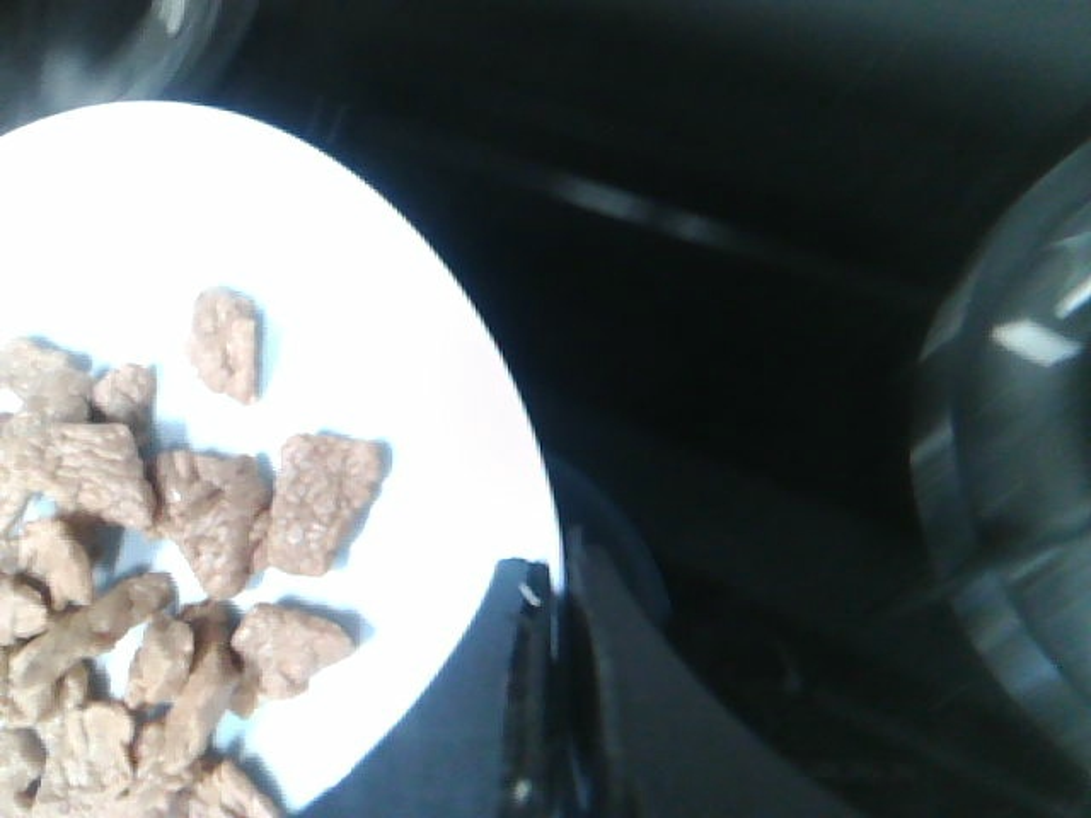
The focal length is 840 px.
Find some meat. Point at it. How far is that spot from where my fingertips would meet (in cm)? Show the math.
Where the fingertips would meet: at (561, 619), depth ≈ 11.7 cm
Meat: at (328, 481), depth ≈ 14.1 cm
Ahead = object depth - fingertip depth = 14.1 - 11.7 = 2.4 cm
Right of the fingertips ≈ -3.8 cm
Down from the fingertips ≈ -1.6 cm
Straight-line distance = √(ahead² + right² + down²) = √(2.4² + (-3.8)² + (-1.6)²) = 4.8 cm
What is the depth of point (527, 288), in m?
0.26
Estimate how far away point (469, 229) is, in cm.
26.7
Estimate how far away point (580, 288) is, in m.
0.25
